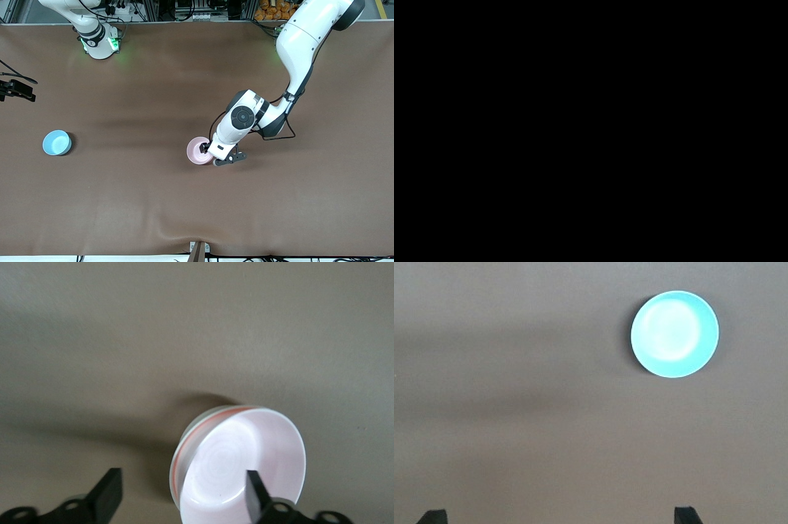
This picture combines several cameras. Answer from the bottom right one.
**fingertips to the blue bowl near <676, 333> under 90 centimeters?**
yep

